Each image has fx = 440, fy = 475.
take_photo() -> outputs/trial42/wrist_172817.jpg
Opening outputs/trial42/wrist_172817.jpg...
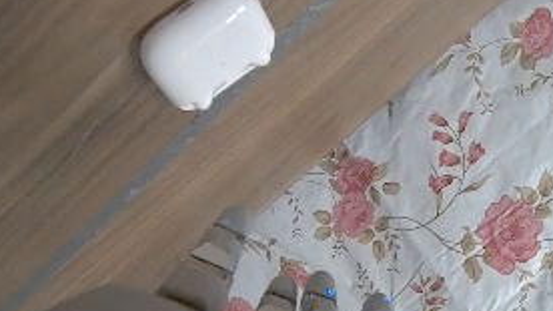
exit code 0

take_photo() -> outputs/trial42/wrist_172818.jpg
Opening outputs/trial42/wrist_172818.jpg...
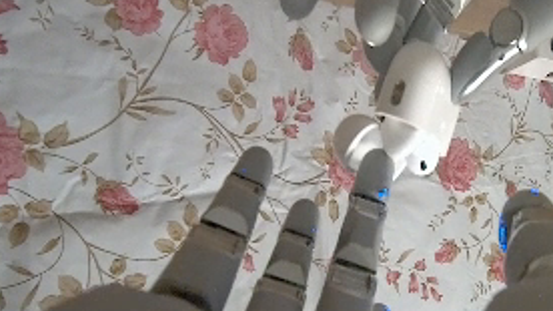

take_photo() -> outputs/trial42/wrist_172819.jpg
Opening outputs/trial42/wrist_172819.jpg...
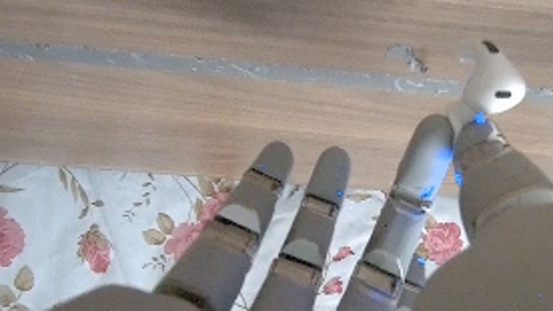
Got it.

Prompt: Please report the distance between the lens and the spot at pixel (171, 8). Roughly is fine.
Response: 23 centimetres.

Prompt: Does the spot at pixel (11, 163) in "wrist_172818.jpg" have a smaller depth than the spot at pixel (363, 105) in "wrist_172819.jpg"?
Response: No.

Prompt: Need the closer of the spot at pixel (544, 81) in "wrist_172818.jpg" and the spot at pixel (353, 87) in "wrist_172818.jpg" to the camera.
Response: The spot at pixel (353, 87) in "wrist_172818.jpg".

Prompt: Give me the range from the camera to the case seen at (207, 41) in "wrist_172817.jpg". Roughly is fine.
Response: 23 centimetres.

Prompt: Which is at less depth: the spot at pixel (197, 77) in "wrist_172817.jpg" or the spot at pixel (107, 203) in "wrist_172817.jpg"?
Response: The spot at pixel (197, 77) in "wrist_172817.jpg".

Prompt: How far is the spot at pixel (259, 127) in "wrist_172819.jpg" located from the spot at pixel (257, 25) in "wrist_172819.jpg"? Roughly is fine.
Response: 13 centimetres.

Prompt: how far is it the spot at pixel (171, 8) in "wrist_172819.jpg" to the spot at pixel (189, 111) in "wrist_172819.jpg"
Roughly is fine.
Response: 12 centimetres.

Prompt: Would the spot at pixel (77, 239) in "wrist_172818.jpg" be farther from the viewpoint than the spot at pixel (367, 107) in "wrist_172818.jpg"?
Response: No.

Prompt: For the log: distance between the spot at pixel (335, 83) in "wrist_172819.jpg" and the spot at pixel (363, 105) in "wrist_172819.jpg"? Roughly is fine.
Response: 3 centimetres.

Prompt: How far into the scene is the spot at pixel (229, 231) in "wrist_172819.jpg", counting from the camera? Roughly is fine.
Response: 13 centimetres.

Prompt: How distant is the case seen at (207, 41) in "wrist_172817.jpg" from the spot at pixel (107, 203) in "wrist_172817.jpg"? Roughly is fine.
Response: 15 centimetres.

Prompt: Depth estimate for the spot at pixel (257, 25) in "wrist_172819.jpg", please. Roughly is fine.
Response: 23 centimetres.

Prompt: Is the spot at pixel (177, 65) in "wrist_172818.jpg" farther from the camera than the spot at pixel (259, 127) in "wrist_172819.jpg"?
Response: Yes.

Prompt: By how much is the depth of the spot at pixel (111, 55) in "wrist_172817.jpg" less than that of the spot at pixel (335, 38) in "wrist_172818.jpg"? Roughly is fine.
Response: 42 centimetres.

